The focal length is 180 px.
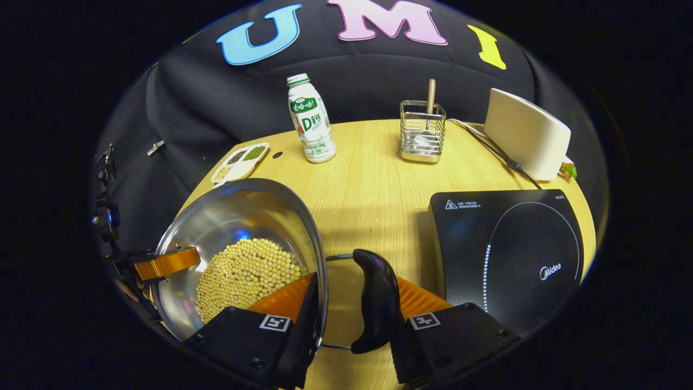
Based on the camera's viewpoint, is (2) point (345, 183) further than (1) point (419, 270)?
Yes

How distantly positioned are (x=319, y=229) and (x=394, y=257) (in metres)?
0.103

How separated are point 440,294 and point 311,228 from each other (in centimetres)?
12.3

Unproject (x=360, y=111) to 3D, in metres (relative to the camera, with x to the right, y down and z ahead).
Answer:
(0.045, -0.350, 0.534)

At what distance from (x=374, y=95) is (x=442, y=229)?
1.820 ft

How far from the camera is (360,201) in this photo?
0.243 meters

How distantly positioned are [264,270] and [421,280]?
18.2cm

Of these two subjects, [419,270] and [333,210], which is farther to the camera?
[333,210]

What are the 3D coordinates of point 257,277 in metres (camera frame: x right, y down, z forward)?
(-0.110, 0.109, 0.172)

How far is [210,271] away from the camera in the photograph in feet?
0.571

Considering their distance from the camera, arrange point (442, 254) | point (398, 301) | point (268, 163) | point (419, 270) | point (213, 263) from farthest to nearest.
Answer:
point (268, 163) → point (213, 263) → point (419, 270) → point (442, 254) → point (398, 301)

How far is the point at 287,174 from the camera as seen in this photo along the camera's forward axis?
0.327 meters

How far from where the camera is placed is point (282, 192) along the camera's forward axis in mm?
162

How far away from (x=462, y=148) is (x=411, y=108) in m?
0.321

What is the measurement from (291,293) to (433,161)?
0.954 ft

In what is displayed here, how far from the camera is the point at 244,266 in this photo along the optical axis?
0.602 feet

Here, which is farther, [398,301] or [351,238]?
[351,238]

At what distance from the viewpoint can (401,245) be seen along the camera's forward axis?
185 millimetres

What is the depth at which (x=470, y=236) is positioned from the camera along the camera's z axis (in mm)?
124

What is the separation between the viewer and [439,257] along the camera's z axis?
0.124 meters

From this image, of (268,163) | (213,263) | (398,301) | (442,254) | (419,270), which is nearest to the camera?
(398,301)

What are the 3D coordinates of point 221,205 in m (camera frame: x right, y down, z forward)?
(-0.175, 0.010, 0.194)

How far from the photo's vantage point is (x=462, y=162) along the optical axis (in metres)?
0.269
